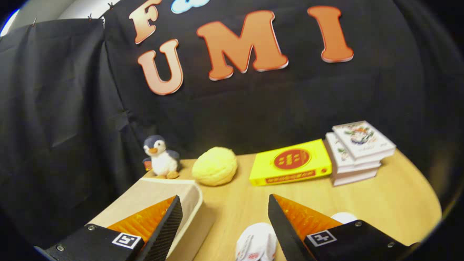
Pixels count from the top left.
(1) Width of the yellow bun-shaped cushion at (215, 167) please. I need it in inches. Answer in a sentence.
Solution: To fit around the yellow bun-shaped cushion at (215, 167), the fingers should spread 5.8 inches.
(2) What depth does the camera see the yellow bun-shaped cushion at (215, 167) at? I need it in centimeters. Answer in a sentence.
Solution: The z-distance from the camera to the yellow bun-shaped cushion at (215, 167) is 56.2 centimeters.
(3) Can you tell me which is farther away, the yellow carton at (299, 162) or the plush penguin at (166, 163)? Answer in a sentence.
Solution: Between the yellow carton at (299, 162) and the plush penguin at (166, 163), the object deeper in the scene is the plush penguin.
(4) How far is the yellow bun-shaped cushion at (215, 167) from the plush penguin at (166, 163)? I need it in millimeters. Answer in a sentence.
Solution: The distance from the yellow bun-shaped cushion at (215, 167) to the plush penguin at (166, 163) is 269 millimeters.
